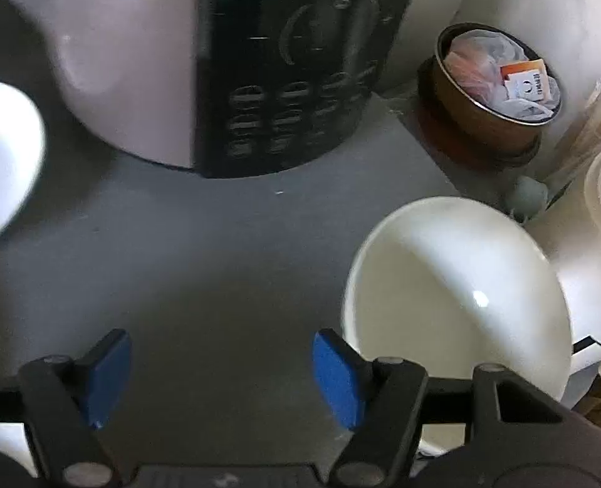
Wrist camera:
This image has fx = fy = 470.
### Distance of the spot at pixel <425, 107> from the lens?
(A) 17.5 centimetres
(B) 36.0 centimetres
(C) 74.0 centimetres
(C) 74.0 centimetres

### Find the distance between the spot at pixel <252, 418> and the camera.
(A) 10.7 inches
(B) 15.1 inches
(A) 10.7 inches

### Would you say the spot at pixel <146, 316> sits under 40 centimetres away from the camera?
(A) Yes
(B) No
(A) Yes

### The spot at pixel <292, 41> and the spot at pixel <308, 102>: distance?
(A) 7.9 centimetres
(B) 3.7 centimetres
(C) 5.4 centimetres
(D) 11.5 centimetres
(C) 5.4 centimetres

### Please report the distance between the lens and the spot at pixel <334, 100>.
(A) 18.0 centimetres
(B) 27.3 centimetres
(B) 27.3 centimetres

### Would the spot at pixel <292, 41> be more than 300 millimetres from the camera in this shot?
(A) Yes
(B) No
(B) No

